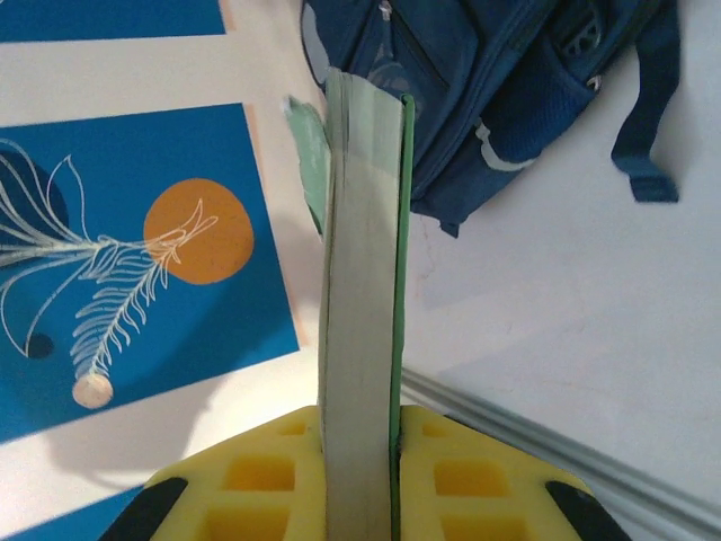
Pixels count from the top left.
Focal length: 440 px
- depth reading for point 228,398 (inches): 28
- point 470,254 / point 139,369 distance (inches): 20
- est. distance point 647,435 to point 228,398 (inches): 22
- viewer distance to point 568,446 (inches): 16
- real distance point 677,121 to point 568,446 (inches): 11
- point 677,121 z-depth (inches): 10
- less depth (point 660,360 vs point 470,254): point 660,360
